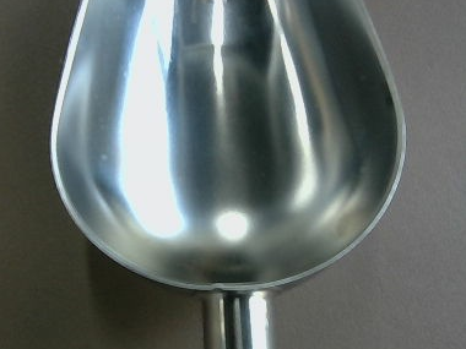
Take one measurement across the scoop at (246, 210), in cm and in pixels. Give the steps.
True span ≈ 8.6 cm
Opposite edges: (69, 210), (383, 210)
Apparent span = 383 - 69 = 314 px
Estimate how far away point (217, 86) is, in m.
0.186
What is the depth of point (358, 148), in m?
0.170
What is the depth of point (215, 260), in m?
0.164
